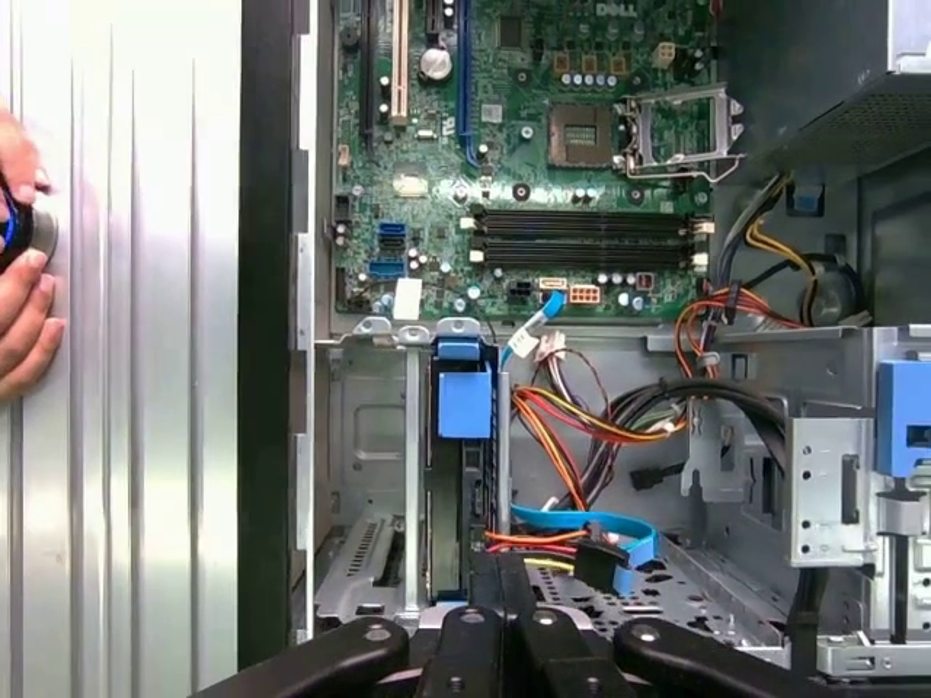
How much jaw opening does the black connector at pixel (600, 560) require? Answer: roughly 1.4 centimeters
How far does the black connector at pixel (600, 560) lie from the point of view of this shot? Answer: roughly 18.5 centimeters
